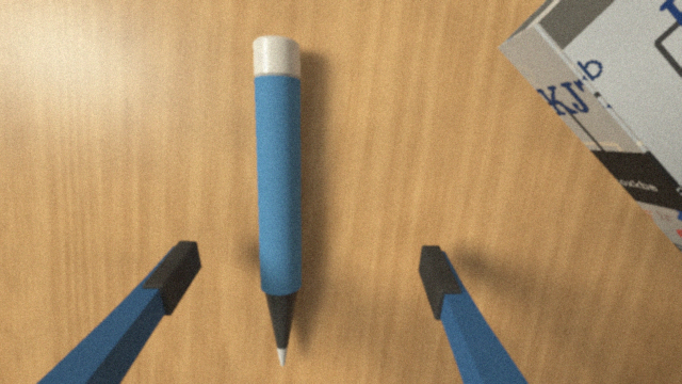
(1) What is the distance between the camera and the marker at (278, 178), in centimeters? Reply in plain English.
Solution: Seen from the camera, the marker at (278, 178) lies at a depth of 11.2 centimeters.
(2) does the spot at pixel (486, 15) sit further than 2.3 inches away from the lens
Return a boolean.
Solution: true
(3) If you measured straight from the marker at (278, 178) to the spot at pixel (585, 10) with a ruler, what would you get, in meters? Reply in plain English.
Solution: A straight line from the marker at (278, 178) to the spot at pixel (585, 10) would be 0.104 meters long.
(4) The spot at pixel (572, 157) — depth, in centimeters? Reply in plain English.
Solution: In camera coordinates, the spot at pixel (572, 157) has a depth of 12.2 centimeters.
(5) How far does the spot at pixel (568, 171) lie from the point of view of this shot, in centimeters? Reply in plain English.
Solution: The estimated depth of the spot at pixel (568, 171) from the camera is 12.3 centimeters.
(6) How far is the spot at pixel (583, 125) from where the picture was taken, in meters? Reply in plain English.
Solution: From where the picture was taken, the spot at pixel (583, 125) is about 0.112 meters away.
